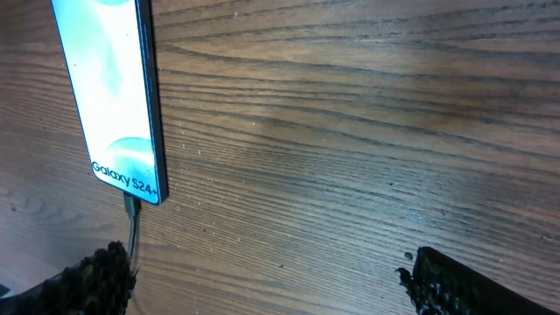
If the hand keeps moving straight where it points, how far until the fingertips are level with the phone located at (x=103, y=26)? 4.3 inches
alignment move for the phone located at (x=103, y=26)? 4.1 inches to the left, 2.8 inches up
